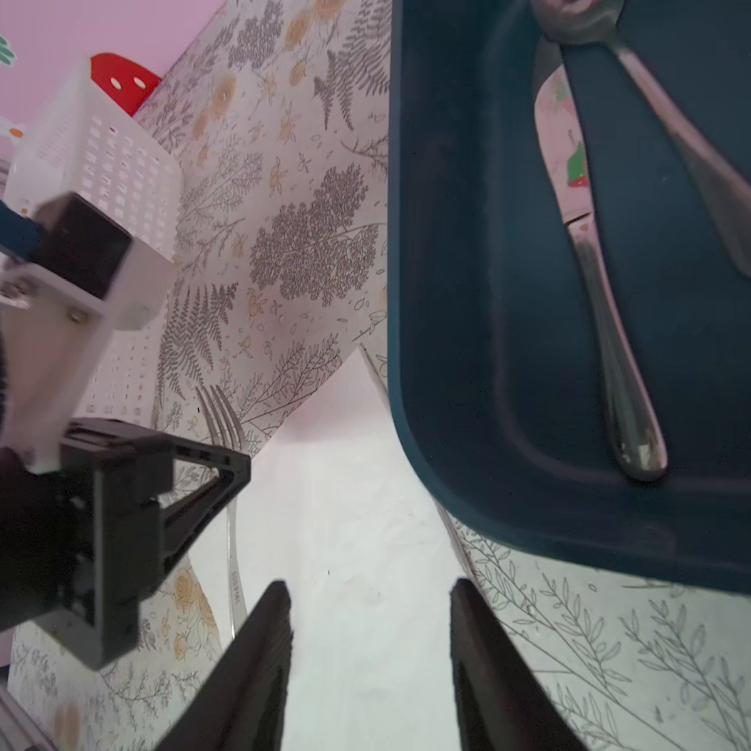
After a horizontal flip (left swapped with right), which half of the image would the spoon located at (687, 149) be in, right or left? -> left
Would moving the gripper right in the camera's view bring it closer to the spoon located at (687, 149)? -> yes
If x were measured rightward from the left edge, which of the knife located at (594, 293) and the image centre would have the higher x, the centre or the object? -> the object
